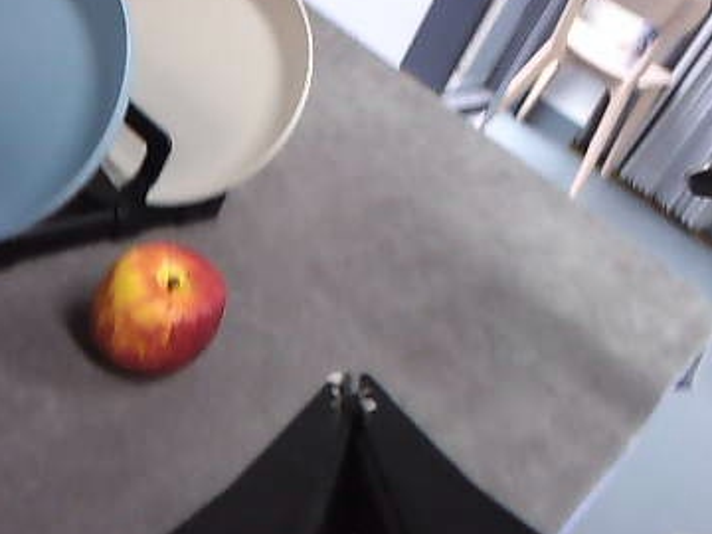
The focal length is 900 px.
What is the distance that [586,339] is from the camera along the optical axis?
80.1cm

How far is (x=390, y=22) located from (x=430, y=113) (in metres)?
0.741

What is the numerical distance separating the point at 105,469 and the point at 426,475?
39.9cm

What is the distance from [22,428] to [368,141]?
1.772 feet

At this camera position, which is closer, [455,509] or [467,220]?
[455,509]

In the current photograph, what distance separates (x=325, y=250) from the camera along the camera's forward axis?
2.376 ft

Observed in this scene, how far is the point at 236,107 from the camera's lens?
642 mm

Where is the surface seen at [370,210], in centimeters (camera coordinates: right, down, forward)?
(1.3, -5.1, 81.0)

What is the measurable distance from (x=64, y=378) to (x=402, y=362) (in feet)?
0.814

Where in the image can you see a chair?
(618,24)

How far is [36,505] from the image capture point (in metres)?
0.433

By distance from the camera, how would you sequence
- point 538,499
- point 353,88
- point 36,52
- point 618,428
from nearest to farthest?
point 36,52 → point 538,499 → point 618,428 → point 353,88

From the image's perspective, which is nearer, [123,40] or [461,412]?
[123,40]

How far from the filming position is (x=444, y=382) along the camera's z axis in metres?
0.657

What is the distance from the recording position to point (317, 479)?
9.9 centimetres

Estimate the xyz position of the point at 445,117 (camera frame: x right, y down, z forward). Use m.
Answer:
(0.109, -0.181, 1.077)

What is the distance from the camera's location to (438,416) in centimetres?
62.2

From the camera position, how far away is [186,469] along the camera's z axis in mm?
489
